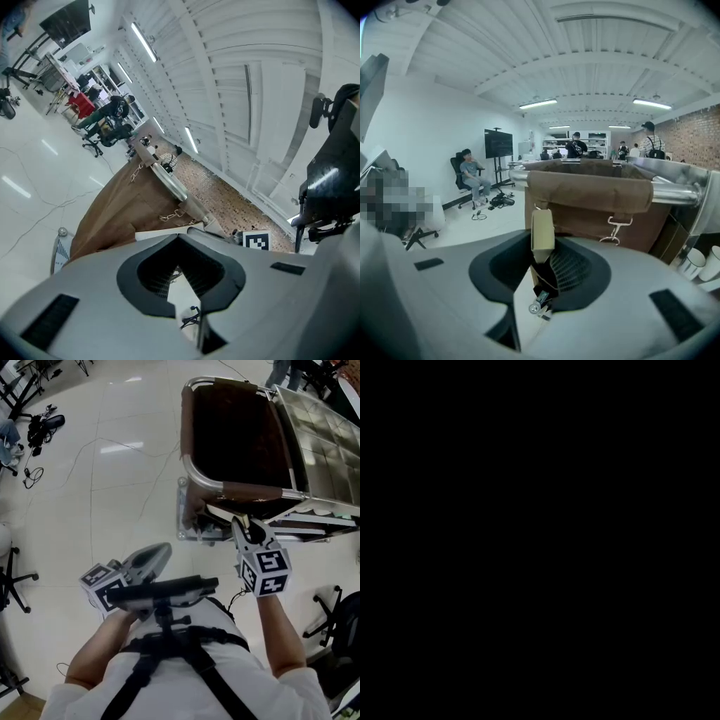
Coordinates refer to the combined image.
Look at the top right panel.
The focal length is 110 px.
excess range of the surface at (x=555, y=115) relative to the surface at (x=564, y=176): 4.2 meters
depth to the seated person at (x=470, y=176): 2.1 meters
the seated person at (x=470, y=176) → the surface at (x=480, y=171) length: 0.4 meters
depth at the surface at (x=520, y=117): 4.1 meters
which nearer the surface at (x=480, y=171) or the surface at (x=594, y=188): the surface at (x=594, y=188)
